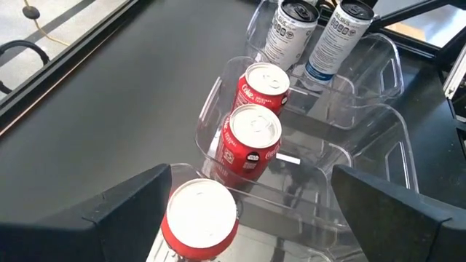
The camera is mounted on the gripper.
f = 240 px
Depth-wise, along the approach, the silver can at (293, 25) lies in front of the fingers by 24.6 centimetres.
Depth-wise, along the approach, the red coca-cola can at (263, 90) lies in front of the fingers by 17.6 centimetres.
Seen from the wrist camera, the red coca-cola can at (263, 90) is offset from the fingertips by 2.2 centimetres right.
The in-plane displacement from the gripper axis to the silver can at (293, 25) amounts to 6.7 centimetres right and 8.3 centimetres up.
